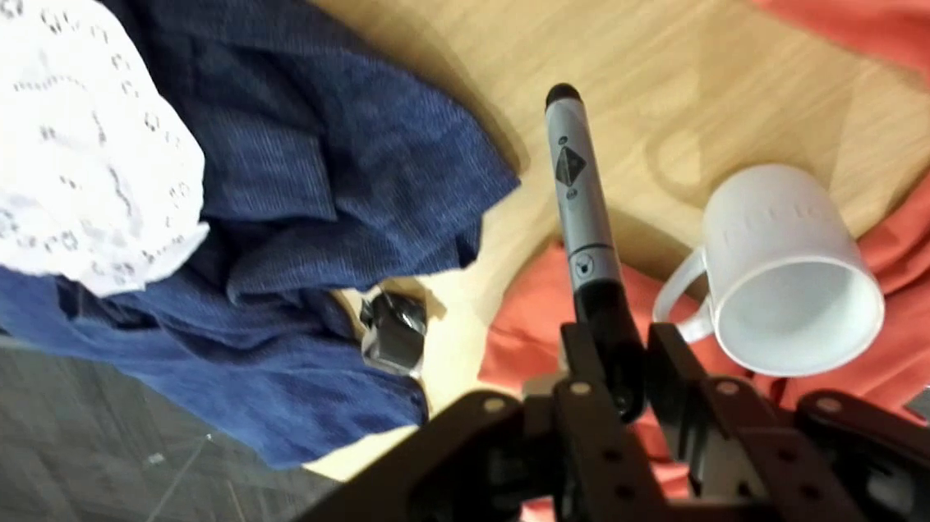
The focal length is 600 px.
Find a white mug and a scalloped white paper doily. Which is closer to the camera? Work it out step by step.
White mug: pixel (773, 221), depth ≈ 35.0 cm
Scalloped white paper doily: pixel (85, 155), depth ≈ 40.2 cm
Depths: 35.0 < 40.2
Answer: white mug
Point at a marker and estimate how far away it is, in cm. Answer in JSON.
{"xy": [582, 181], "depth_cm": 21.5}
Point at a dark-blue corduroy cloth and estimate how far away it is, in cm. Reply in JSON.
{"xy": [265, 173], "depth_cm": 43.8}
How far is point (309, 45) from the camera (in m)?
0.386
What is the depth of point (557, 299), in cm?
46.6
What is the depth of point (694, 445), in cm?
13.1
